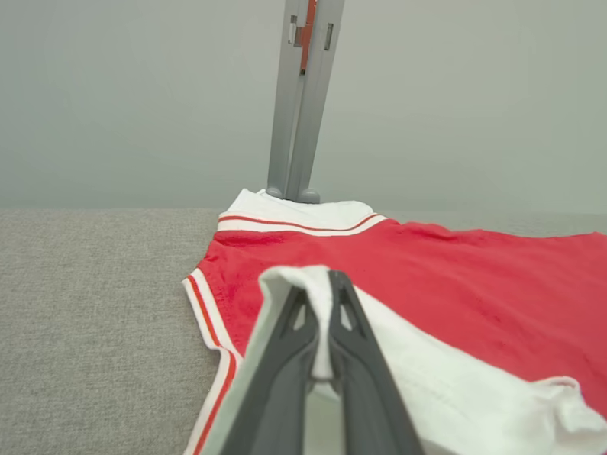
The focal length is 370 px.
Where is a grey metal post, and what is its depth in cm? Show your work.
Pixel: (303, 92)
Opposite edges: (276, 95), (324, 101)
Size in the image = √((324 − 276)² + (101 − 95)²) = 48 px
Physical size ≈ 7.6 cm
Depth = focal length × physical size / size in the image = 370 × 7.6 / 48 = 58.6 cm
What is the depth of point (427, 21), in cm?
53.9
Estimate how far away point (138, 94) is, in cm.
51.2
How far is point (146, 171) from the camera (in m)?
0.584
